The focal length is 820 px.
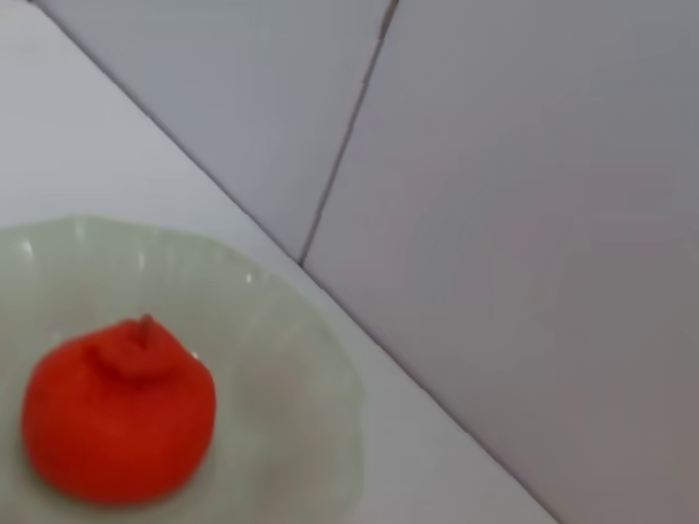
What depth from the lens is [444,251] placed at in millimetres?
469

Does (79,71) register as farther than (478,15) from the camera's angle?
Yes

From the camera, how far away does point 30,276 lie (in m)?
0.41

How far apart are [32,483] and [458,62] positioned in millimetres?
290

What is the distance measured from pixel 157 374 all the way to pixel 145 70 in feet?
1.18

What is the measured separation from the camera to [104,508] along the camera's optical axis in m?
0.36

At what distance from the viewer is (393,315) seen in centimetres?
50.9

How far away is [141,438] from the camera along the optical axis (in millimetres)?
349

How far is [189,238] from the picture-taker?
45.1cm

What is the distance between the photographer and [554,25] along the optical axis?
0.39 m

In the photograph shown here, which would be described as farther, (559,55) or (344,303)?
(344,303)

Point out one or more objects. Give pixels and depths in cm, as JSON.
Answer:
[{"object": "pale green fruit plate", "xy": [302, 363], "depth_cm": 42.3}, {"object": "orange", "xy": [118, 410], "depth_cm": 34.8}]

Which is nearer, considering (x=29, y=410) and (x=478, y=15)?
(x=29, y=410)

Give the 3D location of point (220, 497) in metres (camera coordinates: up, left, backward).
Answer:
(-0.111, 0.061, -0.387)

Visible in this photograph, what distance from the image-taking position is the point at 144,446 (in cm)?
34.9

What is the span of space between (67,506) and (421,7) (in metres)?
0.30

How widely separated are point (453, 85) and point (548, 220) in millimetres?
88

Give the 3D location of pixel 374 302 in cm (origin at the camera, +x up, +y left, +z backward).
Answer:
(-2.5, -1.6, -51.8)
